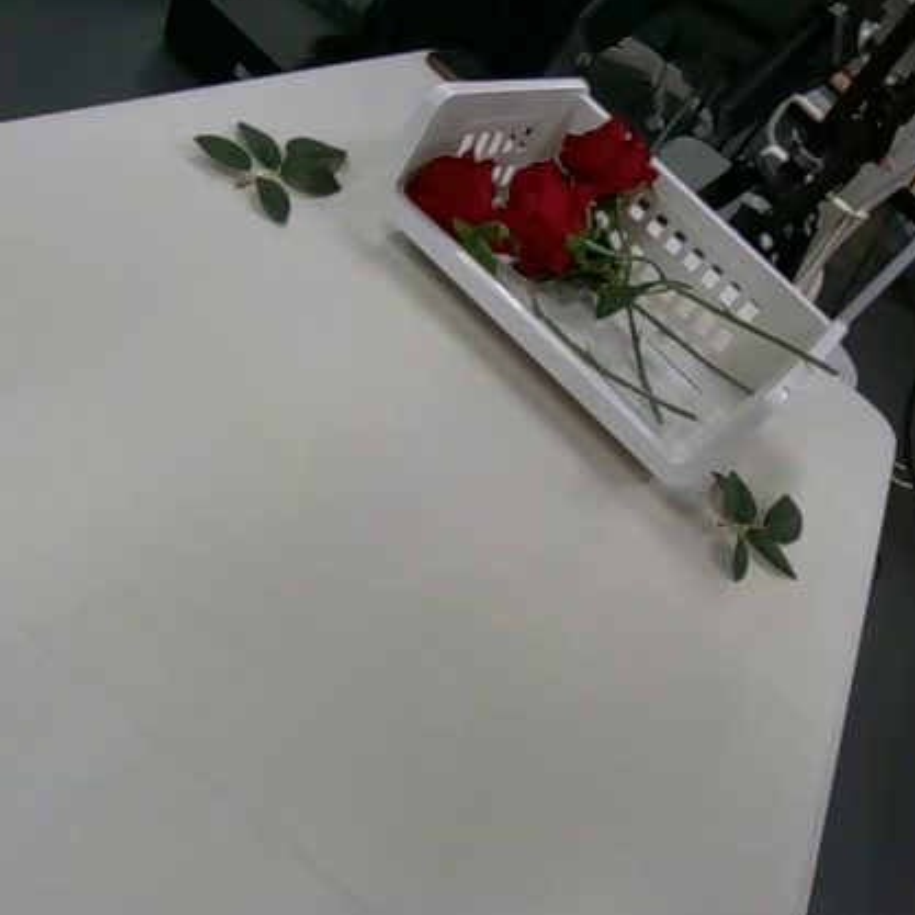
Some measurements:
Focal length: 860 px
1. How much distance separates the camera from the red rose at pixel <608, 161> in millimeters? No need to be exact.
Approximately 766 mm.
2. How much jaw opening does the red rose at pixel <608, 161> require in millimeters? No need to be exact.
About 70 mm.
